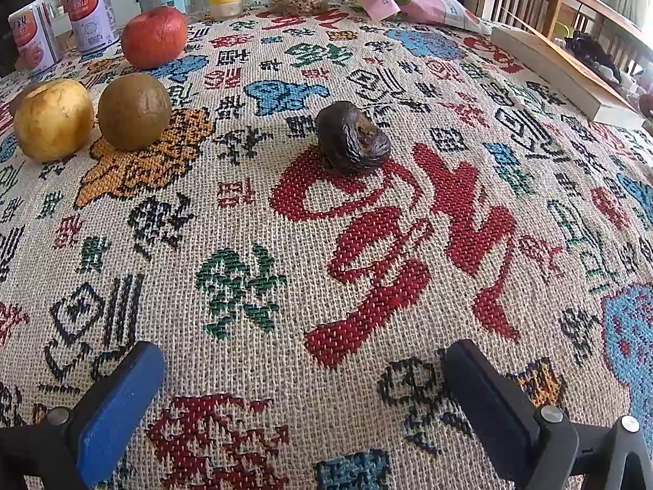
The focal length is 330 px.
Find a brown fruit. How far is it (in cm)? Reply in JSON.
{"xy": [134, 112], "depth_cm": 15.8}
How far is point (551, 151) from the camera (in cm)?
18.2
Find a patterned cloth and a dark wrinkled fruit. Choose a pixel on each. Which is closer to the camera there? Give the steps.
Patterned cloth: at (304, 440), depth ≈ 9.1 cm
Dark wrinkled fruit: at (352, 144), depth ≈ 14.3 cm
Comparison: 9.1 < 14.3
Closer to the camera: patterned cloth
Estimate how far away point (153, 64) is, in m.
0.252
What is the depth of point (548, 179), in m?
0.162
